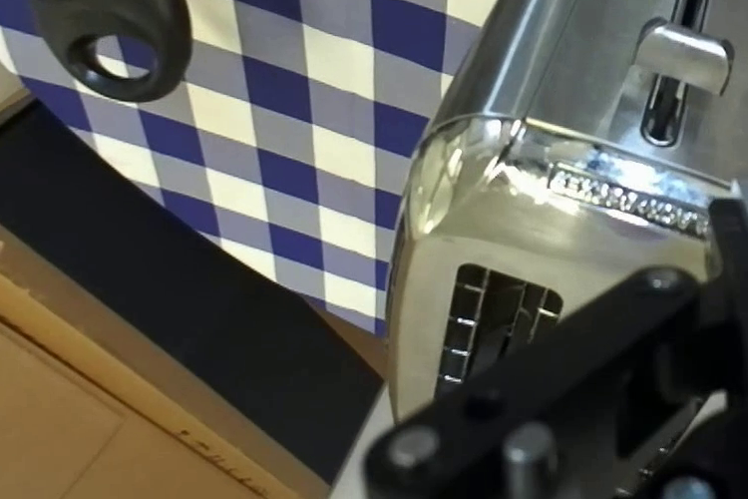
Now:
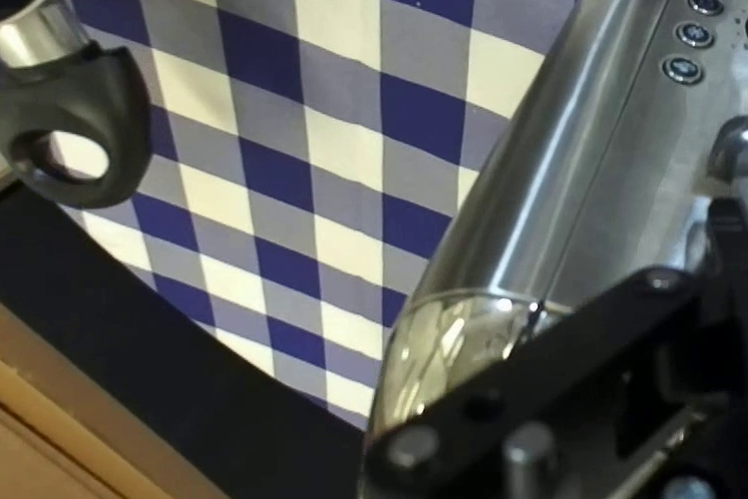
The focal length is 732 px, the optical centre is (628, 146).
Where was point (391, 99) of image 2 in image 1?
[380, 15]
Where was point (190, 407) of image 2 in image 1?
[191, 326]
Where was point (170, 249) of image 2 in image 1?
[177, 164]
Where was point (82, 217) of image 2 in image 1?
[93, 138]
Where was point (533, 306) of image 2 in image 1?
[516, 125]
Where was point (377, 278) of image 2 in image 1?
[370, 181]
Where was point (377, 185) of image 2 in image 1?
[369, 93]
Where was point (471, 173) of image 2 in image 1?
[451, 76]
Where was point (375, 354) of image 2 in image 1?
[369, 252]
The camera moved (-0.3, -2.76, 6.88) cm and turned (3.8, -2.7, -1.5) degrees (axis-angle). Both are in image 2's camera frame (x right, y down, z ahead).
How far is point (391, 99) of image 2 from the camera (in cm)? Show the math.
Match in image 1: (380, 15)
Lens distortion: small
Without the rotation = (380, 15) rotated by (-3.8, 2.7, 1.5) degrees = (423, 60)
Disparity in y = 60 − 99 = -39 px
Pixels from centre = 60 − 146 = -86 px
Depth = (focal length × move down − pixels from centre × move ahead) ÷ disparity = (732 × (-2.76) − (-86) × 6.88) ÷ (-39) = (-2020.32 − (-591.68)) ÷ (-39) = -1428.64 ÷ (-39) = 36.6 cm
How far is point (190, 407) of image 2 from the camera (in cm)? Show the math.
Match in image 1: (191, 326)
Lens distortion: small
Without the rotation = (191, 326) rotated by (-3.8, 2.7, 1.5) degrees = (224, 362)
Disparity in y = 362 − 407 = -45 px
Pixels from centre = 362 − 146 = 216 px
Depth = (focal length × move down − pixels from centre × move ahead) ÷ disparity = (732 × (-2.76) − 216 × 6.88) ÷ (-45) = (-2020.32 − 1486.08) ÷ (-45) = -3506.4 ÷ (-45) = 77.9 cm
